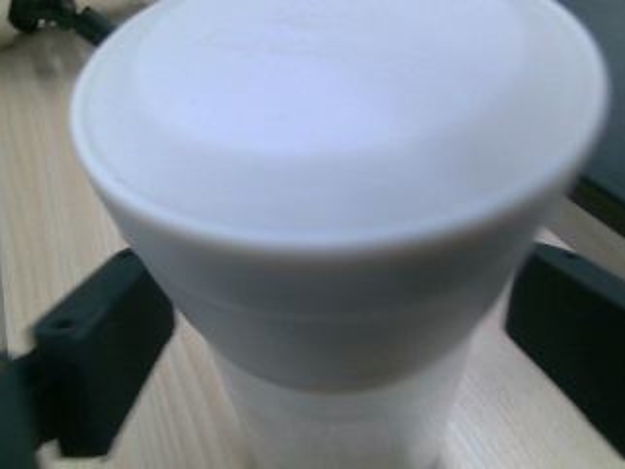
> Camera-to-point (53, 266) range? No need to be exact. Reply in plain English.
I'd say 7 inches.
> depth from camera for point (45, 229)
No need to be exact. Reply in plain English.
Around 8 inches.
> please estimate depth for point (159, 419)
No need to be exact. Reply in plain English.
Estimated at 6 inches.
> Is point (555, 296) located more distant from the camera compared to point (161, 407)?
No.
